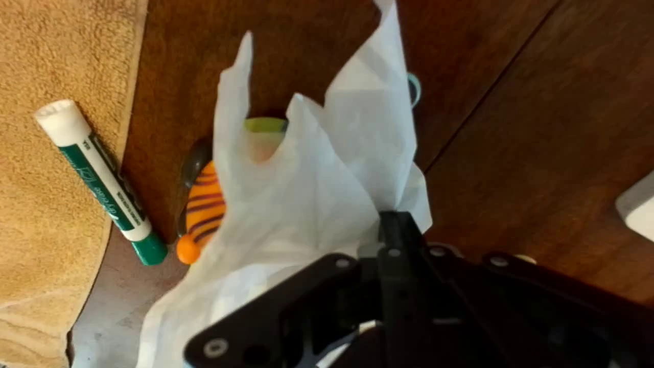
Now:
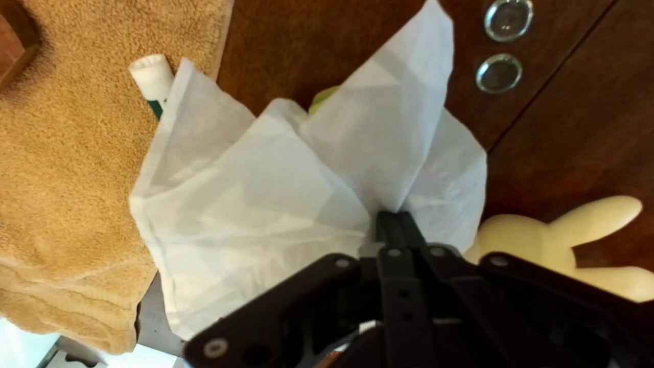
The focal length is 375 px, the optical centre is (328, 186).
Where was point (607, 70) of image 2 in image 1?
[498, 142]
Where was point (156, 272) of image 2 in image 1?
[85, 303]
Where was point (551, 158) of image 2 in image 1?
[457, 216]
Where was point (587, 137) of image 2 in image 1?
[487, 199]
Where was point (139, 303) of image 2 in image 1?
[69, 332]
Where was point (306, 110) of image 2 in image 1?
hidden
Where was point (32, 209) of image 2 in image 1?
out of view
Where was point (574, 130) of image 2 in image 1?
[475, 192]
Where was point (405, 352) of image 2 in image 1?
on the gripper
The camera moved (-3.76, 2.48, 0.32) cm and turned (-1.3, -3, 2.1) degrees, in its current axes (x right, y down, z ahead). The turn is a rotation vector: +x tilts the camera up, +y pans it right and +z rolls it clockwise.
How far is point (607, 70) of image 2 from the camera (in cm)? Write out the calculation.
In image 1: (498, 142)
Lens distortion: small
With the camera's turn undone = (498, 142) rotated by (1.3, 3, -2.1) degrees = (521, 125)
Shift in x = 521 - 607 = -86 px
Pixels from centre = 521 - 328 = 193 px
Depth = (focal length × move right - pixels from centre × move ahead) / shift = (375 × (-3.76) - 193 × 0.32) / (-86) = (-1410 - 61.76) / (-86) = -1471.76 / (-86) = 17.1 cm
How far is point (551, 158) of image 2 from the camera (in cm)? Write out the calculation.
In image 1: (457, 216)
Lens distortion: small
With the camera's turn undone = (457, 216) rotated by (1.3, 3, -2.1) degrees = (480, 203)
Shift in x = 480 - 551 = -71 px
Pixels from centre = 480 - 328 = 152 px
Depth = (focal length × move right - pixels from centre × move ahead) / shift = (375 × (-3.76) - 152 × 0.32) / (-71) = (-1410 - 48.64) / (-71) = -1458.64 / (-71) = 20.5 cm
